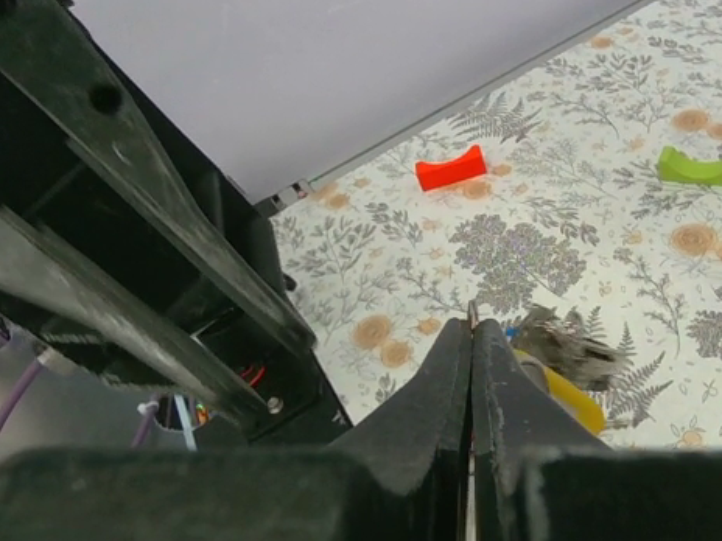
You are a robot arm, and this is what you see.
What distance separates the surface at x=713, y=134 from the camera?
64.1 cm
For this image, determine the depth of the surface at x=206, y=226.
17.0 cm
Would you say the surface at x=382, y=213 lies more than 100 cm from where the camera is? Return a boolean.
false
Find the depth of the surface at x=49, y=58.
17.7 cm
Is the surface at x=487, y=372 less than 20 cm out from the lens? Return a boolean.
true
